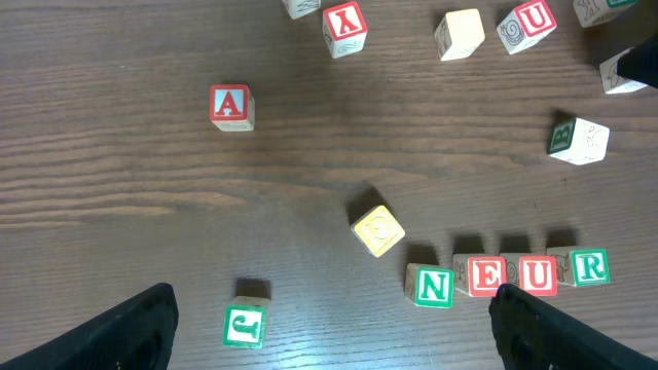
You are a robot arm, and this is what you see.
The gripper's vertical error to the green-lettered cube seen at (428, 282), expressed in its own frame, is 10.9 centimetres down.
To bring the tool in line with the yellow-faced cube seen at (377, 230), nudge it right.
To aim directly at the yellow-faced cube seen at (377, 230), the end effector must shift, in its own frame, down.
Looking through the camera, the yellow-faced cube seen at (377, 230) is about 26.0 centimetres away.
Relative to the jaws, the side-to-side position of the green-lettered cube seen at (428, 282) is 7.5 centimetres right.
